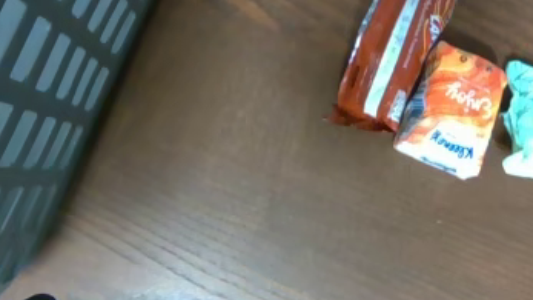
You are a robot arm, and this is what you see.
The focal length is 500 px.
> The length of the orange packet at x=453, y=103 is what, in cm?
Measured end to end, the orange packet at x=453, y=103 is approximately 7.3 cm.
> What would you say the width of the orange packet at x=453, y=103 is, in cm?
The breadth of the orange packet at x=453, y=103 is about 5.2 cm.
> Any idea how far the orange-brown packet at x=409, y=14 is from the orange packet at x=453, y=103, in cm?
The direct distance between the orange-brown packet at x=409, y=14 and the orange packet at x=453, y=103 works out to 6.2 cm.
